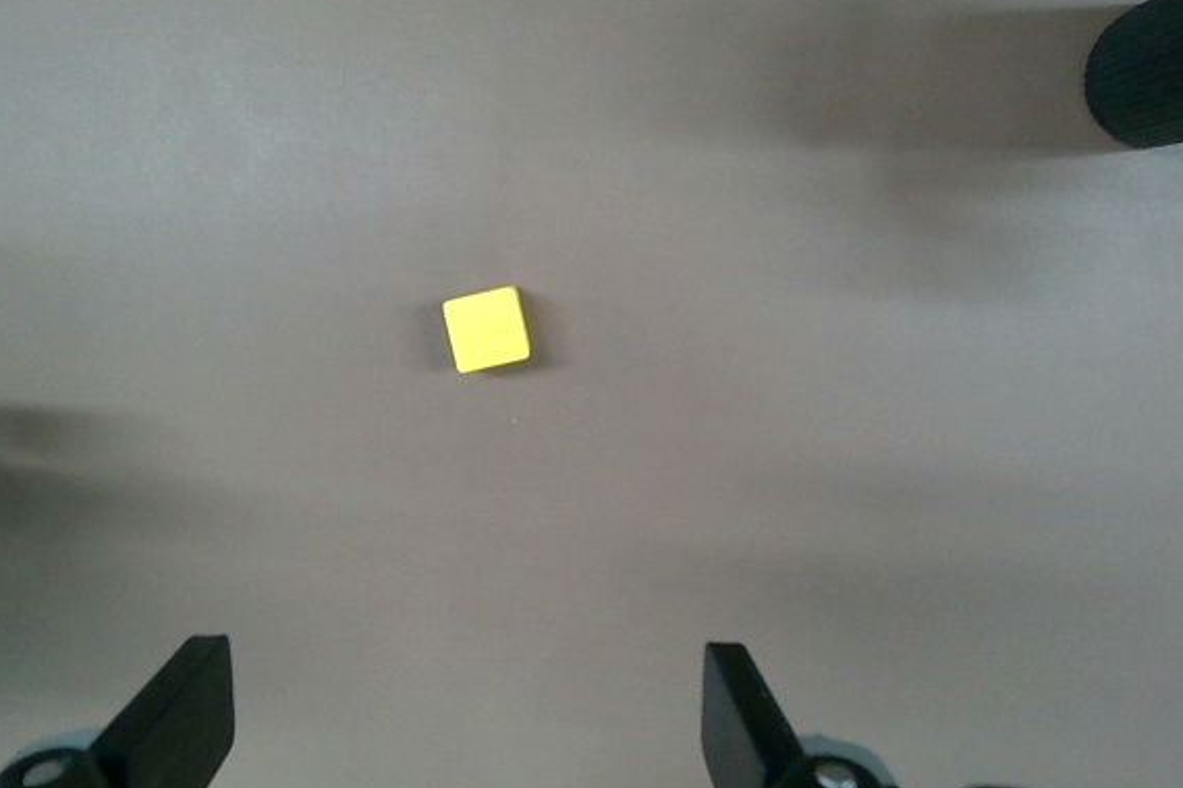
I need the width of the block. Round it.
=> ~6cm.
